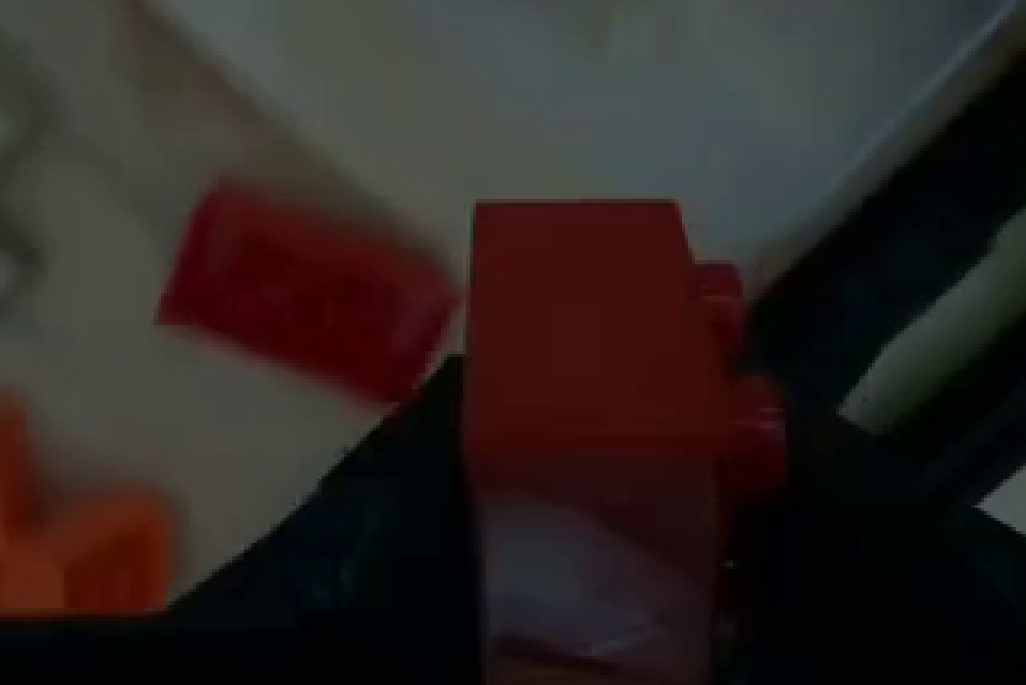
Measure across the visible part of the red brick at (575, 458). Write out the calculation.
Real span: about 2.0 cm
Edge pixels: (464, 458), (722, 458)
Span in the image = 722 - 464 = 258 px
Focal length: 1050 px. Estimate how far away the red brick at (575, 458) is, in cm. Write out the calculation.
Depth = focal length * real span / span in the image = 1050 * 2.0 / 258 = 8.1 cm
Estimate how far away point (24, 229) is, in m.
0.256
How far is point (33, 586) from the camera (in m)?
0.253
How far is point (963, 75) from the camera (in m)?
0.254
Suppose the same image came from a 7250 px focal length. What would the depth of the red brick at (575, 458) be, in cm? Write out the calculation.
Depth = focal length * real span / span in the image = 7250 * 2.0 / 258 = 56.2 cm
